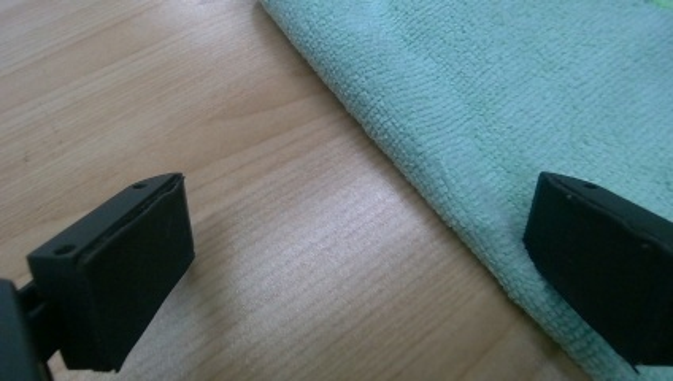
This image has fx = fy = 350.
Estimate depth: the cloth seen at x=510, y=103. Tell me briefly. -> From where the picture was taken, the cloth seen at x=510, y=103 is about 10.5 cm away.
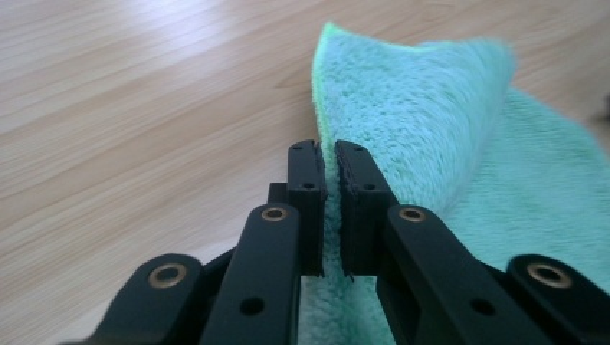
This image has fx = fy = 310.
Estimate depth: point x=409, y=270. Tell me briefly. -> From where the picture was taken, point x=409, y=270 is about 6.3 cm away.
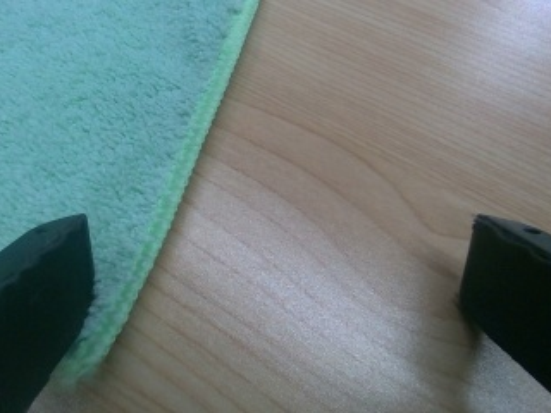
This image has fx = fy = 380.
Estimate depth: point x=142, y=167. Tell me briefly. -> From where the picture was taken, point x=142, y=167 is about 9.7 cm away.
